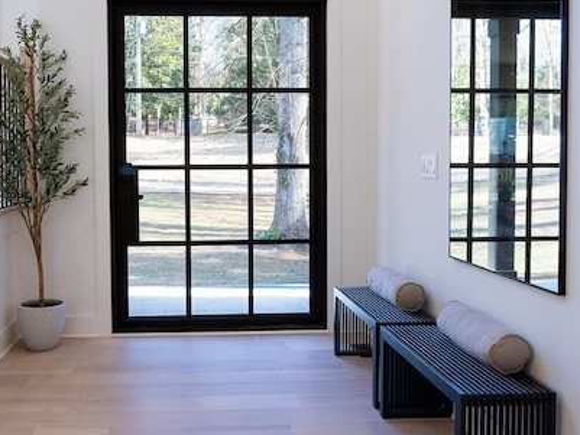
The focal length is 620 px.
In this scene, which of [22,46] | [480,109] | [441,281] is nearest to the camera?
[480,109]

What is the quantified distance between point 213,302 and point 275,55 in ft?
5.87

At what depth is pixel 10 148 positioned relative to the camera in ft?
11.9

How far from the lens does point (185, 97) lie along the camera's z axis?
13.7ft

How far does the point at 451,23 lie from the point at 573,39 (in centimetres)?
95

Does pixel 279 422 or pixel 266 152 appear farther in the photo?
pixel 266 152

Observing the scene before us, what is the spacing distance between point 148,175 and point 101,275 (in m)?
0.75

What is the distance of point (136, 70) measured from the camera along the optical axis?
13.4ft

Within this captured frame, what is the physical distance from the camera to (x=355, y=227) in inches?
172

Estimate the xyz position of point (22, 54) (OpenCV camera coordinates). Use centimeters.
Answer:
(-175, -107, 385)

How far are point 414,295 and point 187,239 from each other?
1666mm

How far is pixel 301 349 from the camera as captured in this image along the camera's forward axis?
3.98 m

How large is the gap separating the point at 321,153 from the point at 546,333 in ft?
7.64

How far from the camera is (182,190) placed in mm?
4219

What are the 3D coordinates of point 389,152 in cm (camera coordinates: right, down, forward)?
(62, -41, 395)

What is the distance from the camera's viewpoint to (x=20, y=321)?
12.3 ft

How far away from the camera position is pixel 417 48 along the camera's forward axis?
3.42 meters

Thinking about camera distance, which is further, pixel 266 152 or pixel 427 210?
pixel 266 152

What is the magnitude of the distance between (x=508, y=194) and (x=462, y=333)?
587 mm

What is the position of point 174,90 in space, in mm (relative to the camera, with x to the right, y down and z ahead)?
(-797, -878, 4155)

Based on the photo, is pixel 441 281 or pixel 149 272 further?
pixel 149 272

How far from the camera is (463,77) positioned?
2.84 m

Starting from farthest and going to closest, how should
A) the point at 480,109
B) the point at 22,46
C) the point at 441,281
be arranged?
the point at 22,46 > the point at 441,281 > the point at 480,109
